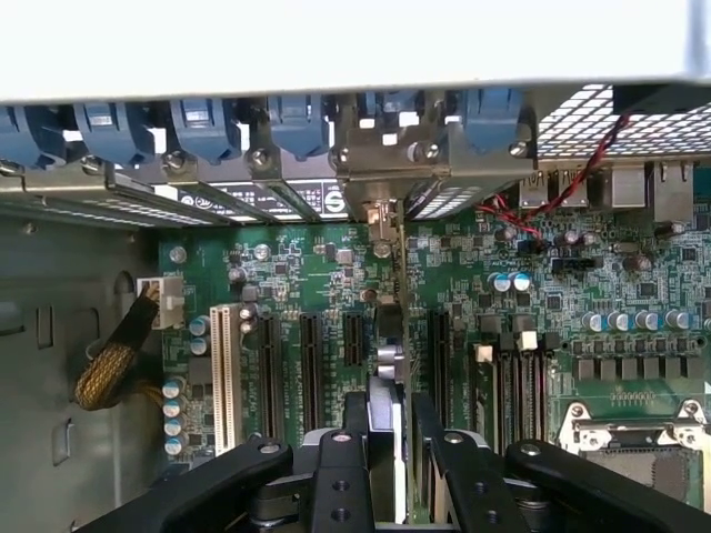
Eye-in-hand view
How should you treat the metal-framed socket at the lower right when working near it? avoid touching its contacts
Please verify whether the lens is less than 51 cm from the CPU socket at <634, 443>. yes
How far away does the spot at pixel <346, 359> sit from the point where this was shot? 20.8 cm
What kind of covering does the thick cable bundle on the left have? a braided mesh sleeve
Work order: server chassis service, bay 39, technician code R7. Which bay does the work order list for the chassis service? bay 39
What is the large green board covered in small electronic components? motherboard
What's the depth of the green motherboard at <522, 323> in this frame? 21.0 cm
